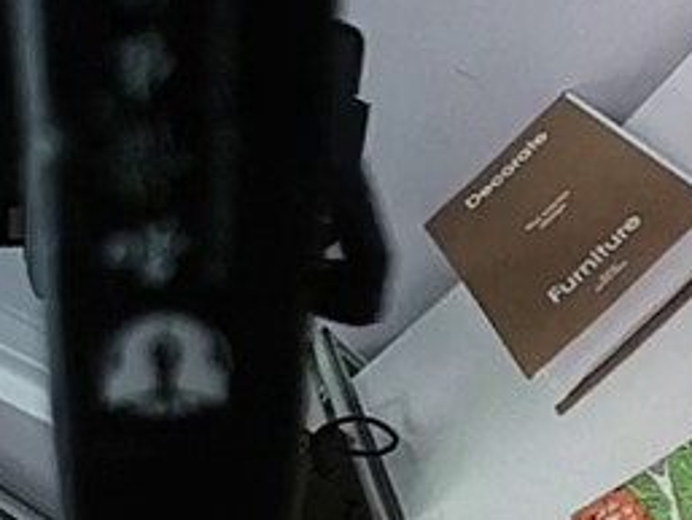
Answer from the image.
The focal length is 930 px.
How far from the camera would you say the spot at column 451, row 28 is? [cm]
approximately 66.6 centimeters
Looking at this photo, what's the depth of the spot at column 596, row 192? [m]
approximately 0.605 meters
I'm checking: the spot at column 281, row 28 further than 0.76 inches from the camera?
yes
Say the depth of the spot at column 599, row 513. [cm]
approximately 46.6 centimeters
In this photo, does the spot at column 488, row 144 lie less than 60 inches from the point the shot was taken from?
yes
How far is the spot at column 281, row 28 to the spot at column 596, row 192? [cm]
approximately 59.0 centimeters
